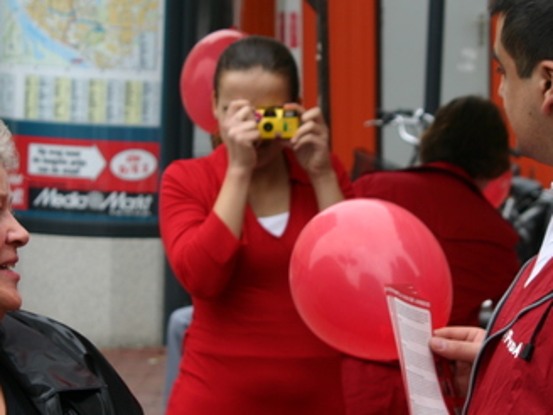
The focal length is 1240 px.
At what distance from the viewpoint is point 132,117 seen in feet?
25.0

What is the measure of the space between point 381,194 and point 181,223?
2.64ft

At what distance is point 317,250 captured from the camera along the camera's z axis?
10.1ft

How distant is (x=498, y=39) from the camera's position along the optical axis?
2.36 m

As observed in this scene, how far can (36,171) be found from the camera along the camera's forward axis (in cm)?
765

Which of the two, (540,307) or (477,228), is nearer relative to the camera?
(540,307)

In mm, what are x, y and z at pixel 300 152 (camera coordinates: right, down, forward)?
(71, -160, 3617)

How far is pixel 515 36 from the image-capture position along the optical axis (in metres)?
2.29

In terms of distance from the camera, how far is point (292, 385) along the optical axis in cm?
352

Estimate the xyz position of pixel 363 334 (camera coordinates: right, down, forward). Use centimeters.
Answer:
(21, 31, 303)

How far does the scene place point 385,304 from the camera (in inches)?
118

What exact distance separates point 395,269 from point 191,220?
822 mm

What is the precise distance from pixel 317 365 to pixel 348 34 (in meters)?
8.18

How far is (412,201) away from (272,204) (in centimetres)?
63

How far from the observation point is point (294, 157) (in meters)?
3.80

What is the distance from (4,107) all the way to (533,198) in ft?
11.3

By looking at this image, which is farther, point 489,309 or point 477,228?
point 489,309

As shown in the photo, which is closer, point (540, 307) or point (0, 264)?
point (540, 307)

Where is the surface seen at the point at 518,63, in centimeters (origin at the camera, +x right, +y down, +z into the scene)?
(45, -27, 229)

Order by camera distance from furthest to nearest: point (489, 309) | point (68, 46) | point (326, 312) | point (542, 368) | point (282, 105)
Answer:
point (68, 46) → point (489, 309) → point (282, 105) → point (326, 312) → point (542, 368)

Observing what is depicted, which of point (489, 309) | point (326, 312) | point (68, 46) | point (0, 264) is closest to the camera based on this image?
point (0, 264)

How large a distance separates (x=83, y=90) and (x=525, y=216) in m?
2.92

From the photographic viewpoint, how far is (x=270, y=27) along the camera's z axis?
9701 mm
